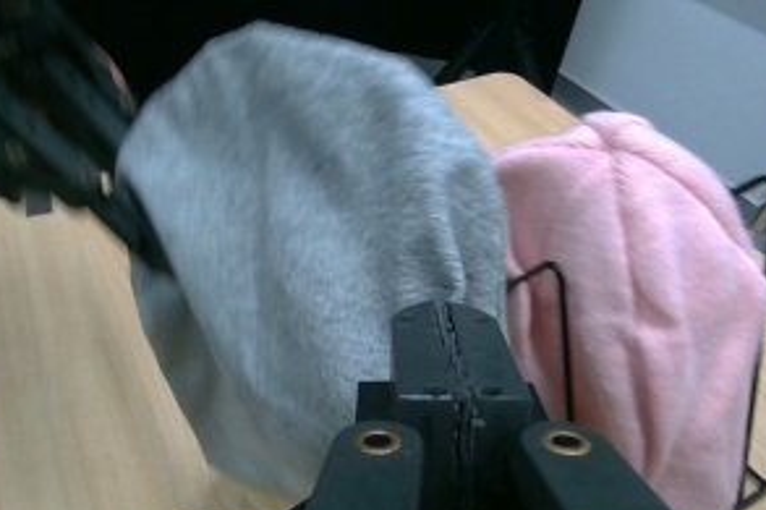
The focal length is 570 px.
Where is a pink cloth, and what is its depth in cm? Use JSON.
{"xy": [620, 207], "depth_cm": 20.3}
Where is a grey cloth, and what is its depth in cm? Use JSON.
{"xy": [304, 166], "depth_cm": 14.4}
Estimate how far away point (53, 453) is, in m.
0.338
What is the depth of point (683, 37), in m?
1.382
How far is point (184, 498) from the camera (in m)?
0.324
